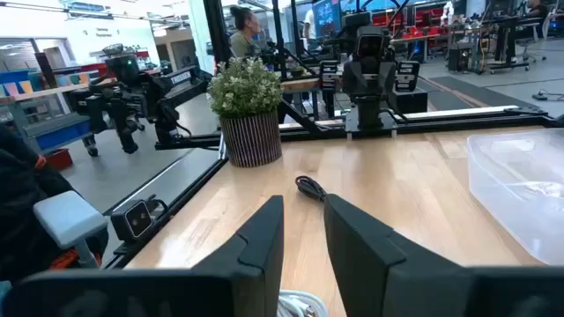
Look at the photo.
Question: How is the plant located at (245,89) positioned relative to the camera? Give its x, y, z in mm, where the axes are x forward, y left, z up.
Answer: 563, 72, 138

